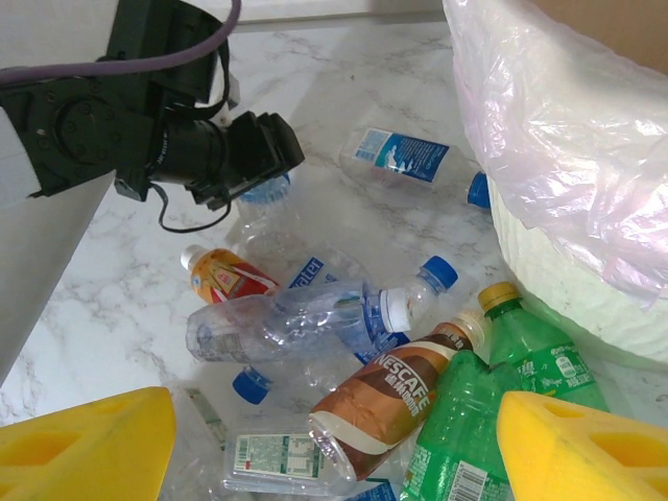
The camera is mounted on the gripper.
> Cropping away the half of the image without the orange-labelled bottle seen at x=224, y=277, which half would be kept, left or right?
left
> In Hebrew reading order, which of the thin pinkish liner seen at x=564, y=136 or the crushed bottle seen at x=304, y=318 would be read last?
the crushed bottle
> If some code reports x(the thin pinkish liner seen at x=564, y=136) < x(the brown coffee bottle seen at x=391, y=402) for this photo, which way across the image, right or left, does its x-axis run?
left
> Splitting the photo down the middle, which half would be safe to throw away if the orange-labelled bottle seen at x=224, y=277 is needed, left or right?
right
